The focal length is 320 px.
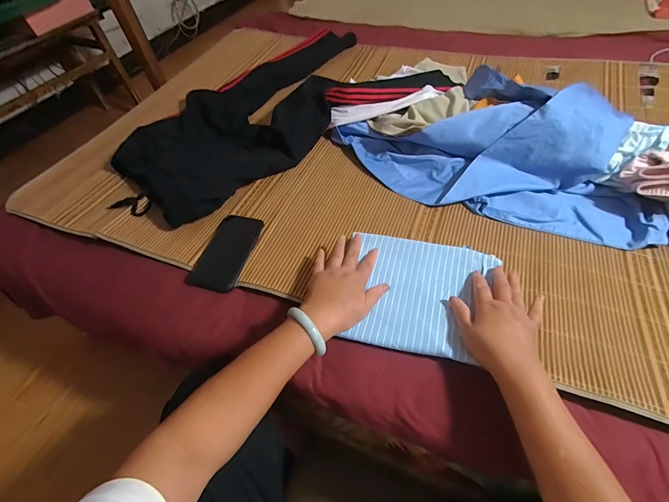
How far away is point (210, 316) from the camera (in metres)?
0.518

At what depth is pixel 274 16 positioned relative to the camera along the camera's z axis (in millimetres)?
1252

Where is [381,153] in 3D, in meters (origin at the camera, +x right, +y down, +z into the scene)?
(0.109, -0.226, 0.740)

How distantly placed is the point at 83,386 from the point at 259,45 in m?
1.211

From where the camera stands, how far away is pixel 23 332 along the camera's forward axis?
102.5 centimetres

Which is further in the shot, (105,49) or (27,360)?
(105,49)

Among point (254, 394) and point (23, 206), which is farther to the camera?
point (23, 206)

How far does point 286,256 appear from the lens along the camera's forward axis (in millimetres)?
582

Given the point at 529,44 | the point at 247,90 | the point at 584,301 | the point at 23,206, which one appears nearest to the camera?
the point at 584,301

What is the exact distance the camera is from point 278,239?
1.995 ft

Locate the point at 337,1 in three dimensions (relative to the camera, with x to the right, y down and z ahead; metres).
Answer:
(0.016, -1.202, 1.543)

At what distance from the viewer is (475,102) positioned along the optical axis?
72.9cm

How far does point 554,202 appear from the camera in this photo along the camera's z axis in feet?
2.035

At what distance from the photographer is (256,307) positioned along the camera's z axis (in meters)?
0.519

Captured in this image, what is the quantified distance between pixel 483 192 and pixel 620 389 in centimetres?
37.1

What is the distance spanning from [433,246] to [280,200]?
0.328 metres

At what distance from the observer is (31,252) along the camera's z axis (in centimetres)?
66.4

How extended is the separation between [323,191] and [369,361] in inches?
14.91

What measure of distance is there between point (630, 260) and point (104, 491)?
775mm

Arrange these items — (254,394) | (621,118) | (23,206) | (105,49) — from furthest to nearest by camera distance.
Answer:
(105,49) > (23,206) > (621,118) > (254,394)

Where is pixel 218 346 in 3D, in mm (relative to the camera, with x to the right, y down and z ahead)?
(-183, 150, 503)

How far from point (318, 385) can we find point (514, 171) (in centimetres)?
55.0

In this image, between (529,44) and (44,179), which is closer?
(44,179)
